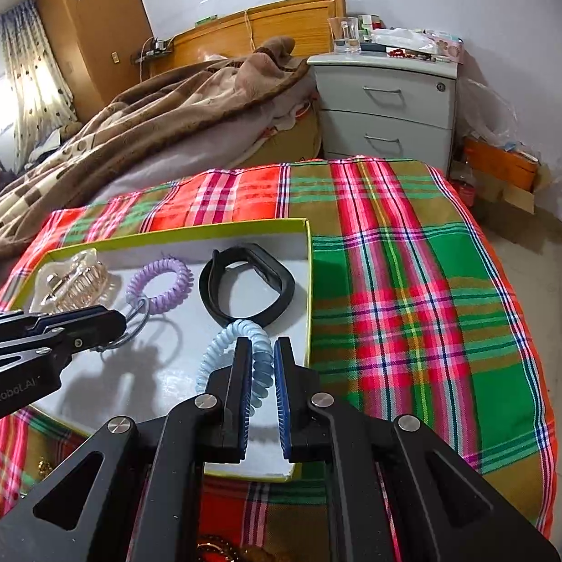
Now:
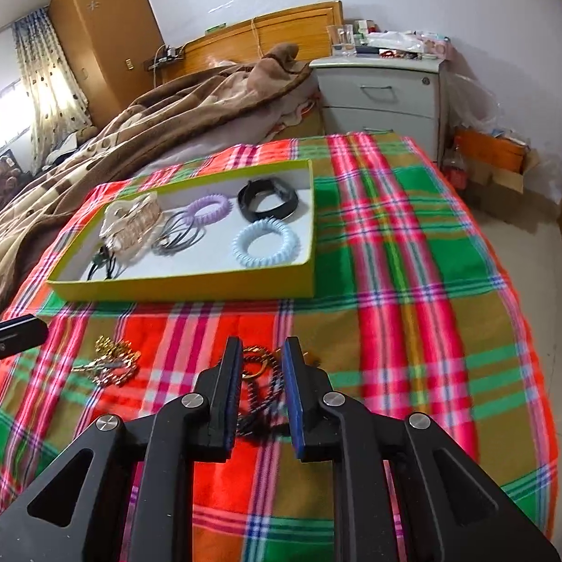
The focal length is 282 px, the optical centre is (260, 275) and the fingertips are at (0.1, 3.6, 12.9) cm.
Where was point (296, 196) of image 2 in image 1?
[290, 282]
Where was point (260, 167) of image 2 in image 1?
[234, 224]
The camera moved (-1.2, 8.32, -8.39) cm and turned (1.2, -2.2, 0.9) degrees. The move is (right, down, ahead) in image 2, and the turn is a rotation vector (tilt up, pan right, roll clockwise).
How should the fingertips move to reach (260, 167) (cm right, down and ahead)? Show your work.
Same point in image 1: (234, 224)
Lens distortion: too large to triangulate
Depth ≈ 27.9 cm
Right of the camera ≈ 0.1 cm
Down from the camera ≈ -11.3 cm
From the fingertips = (right, down, depth) - fingertips = (0.1, -11.3, 27.9) - (0.1, 3.6, 12.9) = (0.0, -14.9, 15.0) cm
If I closed now, would that point be between the fingertips? no
